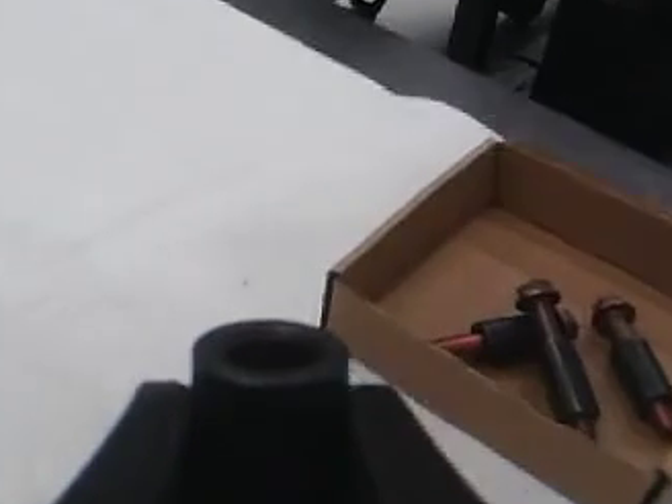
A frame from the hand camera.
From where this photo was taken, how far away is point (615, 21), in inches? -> 63.2 inches from the camera.
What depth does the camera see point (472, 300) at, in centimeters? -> About 48.9 centimeters from the camera.
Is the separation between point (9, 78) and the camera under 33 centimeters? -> No.
